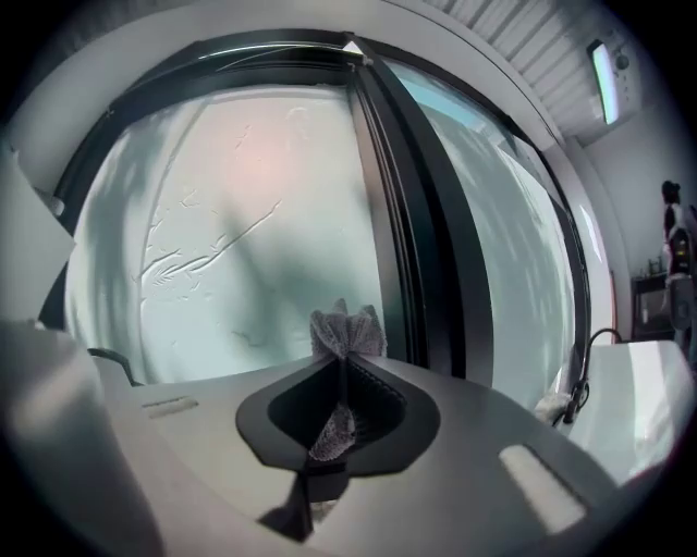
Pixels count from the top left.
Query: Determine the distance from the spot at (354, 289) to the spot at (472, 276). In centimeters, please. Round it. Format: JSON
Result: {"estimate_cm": 15}
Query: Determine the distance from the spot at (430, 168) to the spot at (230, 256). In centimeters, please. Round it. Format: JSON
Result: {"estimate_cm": 30}
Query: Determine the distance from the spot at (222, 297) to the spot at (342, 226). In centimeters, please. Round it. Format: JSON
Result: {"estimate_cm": 20}
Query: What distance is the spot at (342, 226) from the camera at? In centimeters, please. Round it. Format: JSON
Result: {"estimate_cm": 25}
